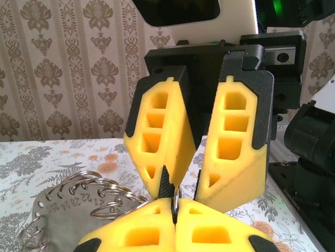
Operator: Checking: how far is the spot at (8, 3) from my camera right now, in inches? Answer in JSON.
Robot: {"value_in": 20.8}
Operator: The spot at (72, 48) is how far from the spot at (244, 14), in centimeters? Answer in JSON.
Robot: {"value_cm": 53.6}
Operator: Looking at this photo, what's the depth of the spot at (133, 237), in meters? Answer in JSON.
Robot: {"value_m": 0.073}
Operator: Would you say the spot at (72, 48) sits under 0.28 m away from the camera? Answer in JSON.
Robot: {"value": false}
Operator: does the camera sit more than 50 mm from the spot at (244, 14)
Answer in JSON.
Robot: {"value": true}
